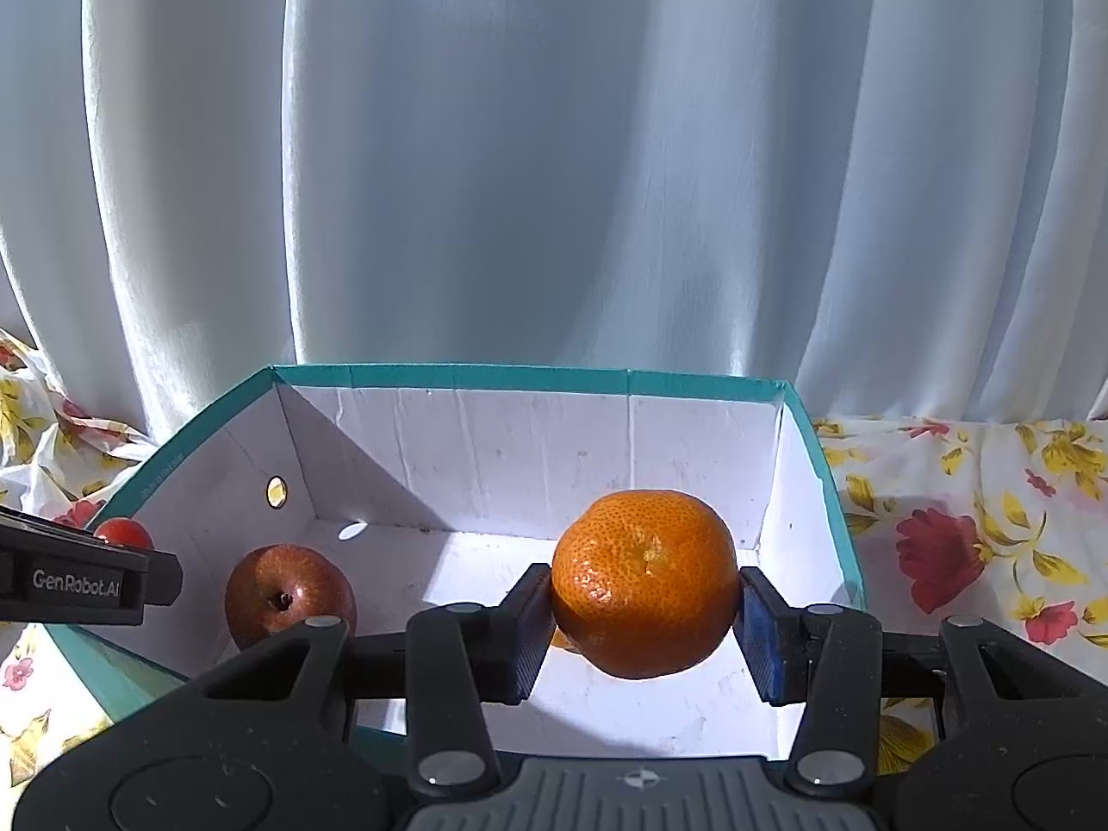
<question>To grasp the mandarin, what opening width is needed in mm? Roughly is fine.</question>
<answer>38mm</answer>
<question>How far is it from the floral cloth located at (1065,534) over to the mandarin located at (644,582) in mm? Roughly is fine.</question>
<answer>368mm</answer>
